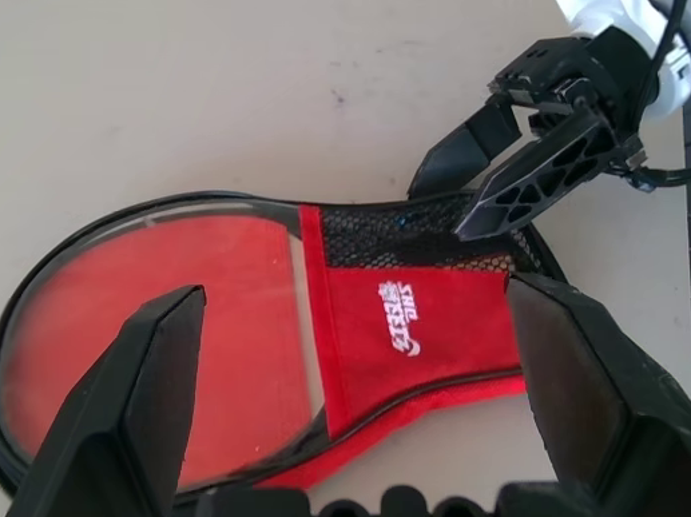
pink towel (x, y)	No pink towel in this image.
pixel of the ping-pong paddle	[223, 345]
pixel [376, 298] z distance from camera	27.7 cm.
